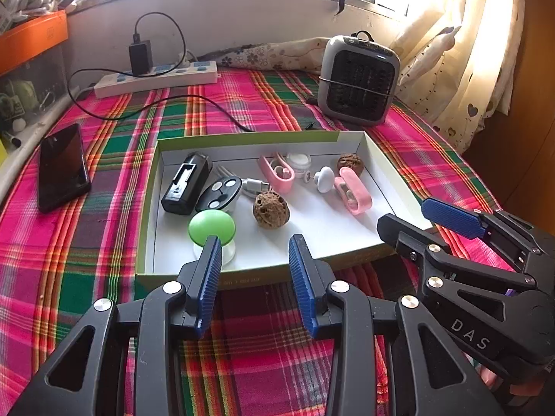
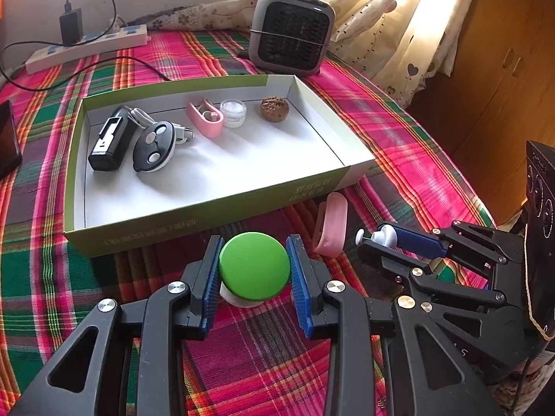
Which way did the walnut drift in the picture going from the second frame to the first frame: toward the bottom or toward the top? Toward the bottom
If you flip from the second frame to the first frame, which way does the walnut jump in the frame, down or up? Down
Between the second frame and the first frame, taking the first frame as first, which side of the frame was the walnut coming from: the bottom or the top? The bottom
